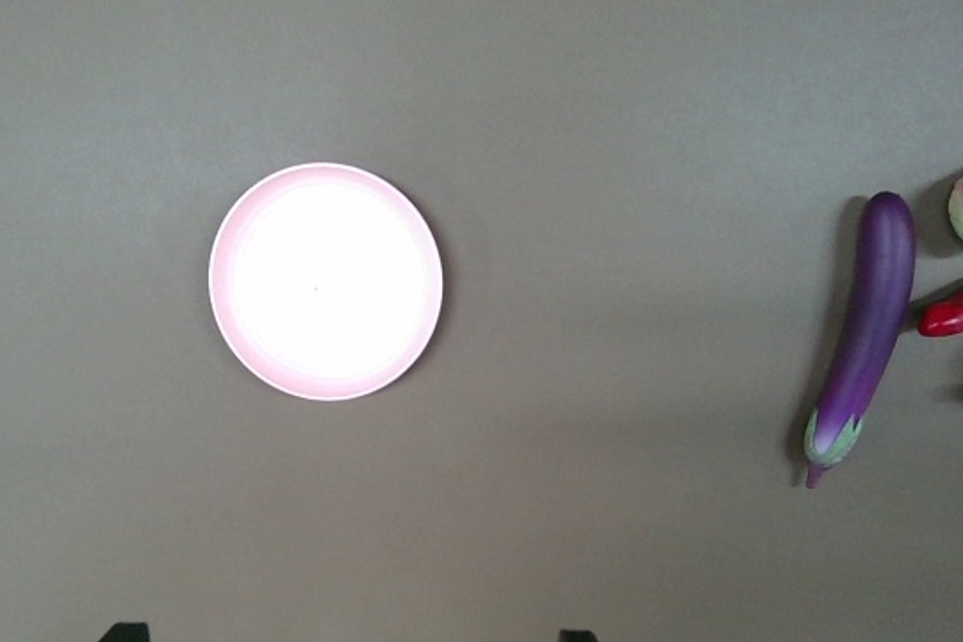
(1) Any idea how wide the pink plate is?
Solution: 0.196m
